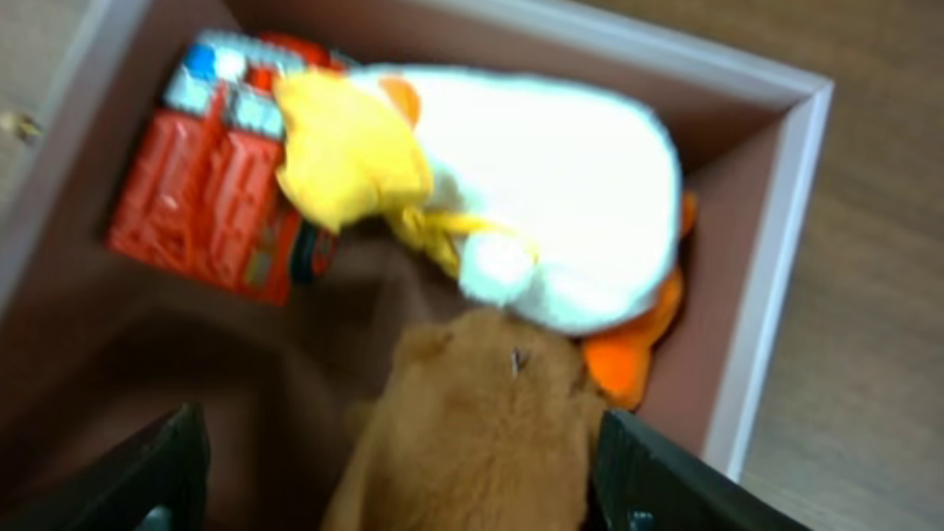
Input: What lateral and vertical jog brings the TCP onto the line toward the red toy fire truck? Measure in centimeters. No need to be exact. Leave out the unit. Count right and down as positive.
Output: [-6, -1]
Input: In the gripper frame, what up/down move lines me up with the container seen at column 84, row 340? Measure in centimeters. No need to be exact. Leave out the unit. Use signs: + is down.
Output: 4
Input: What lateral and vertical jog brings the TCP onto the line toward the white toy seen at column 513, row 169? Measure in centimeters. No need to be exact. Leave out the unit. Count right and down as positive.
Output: [3, -2]
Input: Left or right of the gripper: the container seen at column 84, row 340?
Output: left
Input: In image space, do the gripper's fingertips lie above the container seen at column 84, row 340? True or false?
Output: false
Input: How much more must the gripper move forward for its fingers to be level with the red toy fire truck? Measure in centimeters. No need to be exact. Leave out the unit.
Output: 7
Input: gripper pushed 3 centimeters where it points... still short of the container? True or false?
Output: true
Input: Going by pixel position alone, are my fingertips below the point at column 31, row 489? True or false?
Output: false
